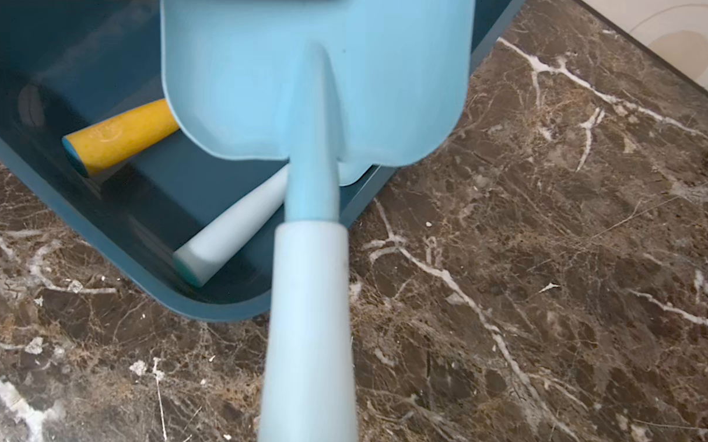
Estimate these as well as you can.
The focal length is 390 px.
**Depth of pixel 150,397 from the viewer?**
Approximately 22.2cm.

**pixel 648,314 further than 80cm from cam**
No.

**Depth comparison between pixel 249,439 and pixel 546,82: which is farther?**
Pixel 546,82 is farther.

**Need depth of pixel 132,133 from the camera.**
23.8cm or so.

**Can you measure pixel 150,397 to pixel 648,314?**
Best guess: 37.0cm.

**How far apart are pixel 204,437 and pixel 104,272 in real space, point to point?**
About 11.9cm apart.

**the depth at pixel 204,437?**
Roughly 22.2cm.

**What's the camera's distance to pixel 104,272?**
Maybe 23.8cm.

